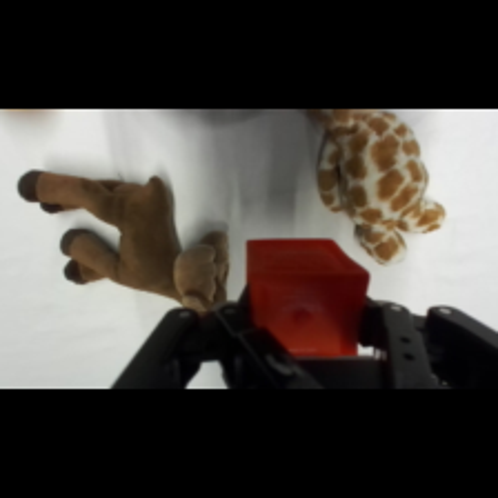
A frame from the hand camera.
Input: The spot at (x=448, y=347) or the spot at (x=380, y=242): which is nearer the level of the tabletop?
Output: the spot at (x=380, y=242)
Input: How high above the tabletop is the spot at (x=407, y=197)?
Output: 6.0 cm
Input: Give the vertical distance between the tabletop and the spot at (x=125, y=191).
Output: 3.4 cm
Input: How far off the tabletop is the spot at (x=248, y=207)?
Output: 0.0 cm
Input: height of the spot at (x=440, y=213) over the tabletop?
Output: 2.3 cm
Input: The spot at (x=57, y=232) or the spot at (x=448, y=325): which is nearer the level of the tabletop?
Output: the spot at (x=57, y=232)
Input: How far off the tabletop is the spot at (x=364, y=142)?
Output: 4.7 cm
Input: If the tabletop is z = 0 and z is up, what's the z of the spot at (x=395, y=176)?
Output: 6.0 cm
